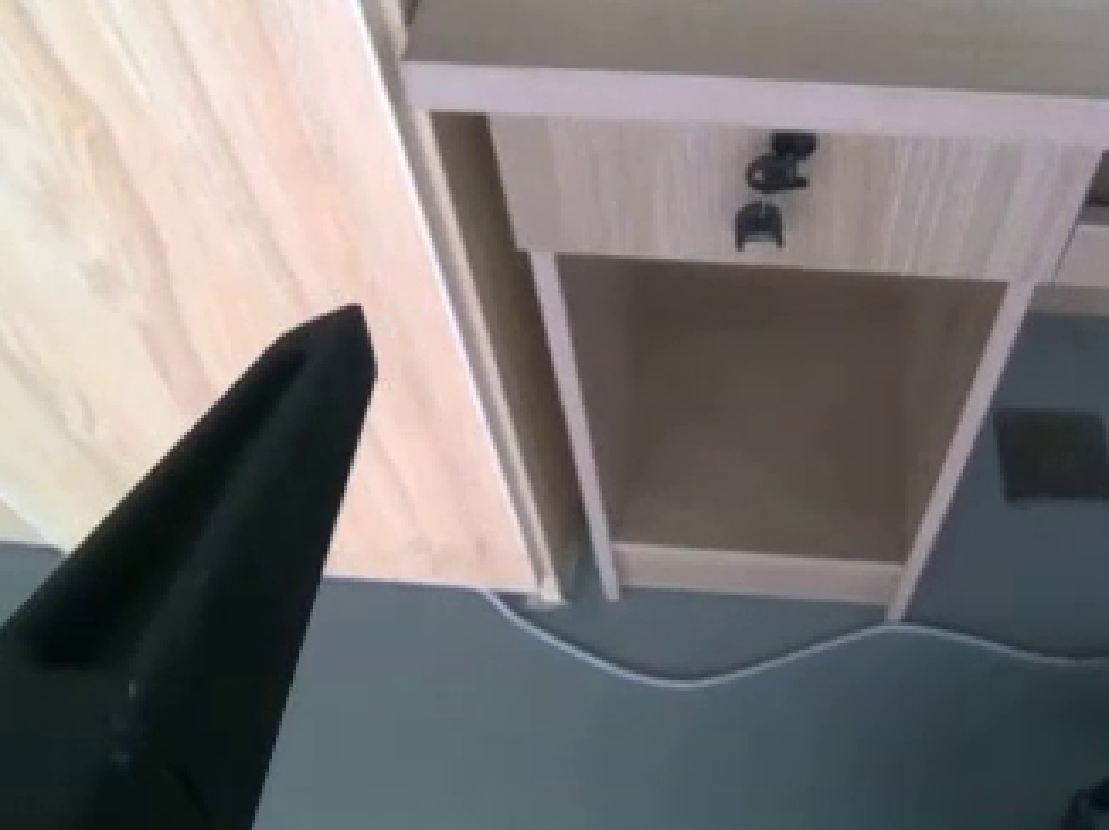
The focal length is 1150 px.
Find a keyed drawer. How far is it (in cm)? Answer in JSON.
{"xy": [947, 209], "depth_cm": 57.2}
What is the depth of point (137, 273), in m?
0.67
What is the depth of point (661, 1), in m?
0.52
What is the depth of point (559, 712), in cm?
107.2
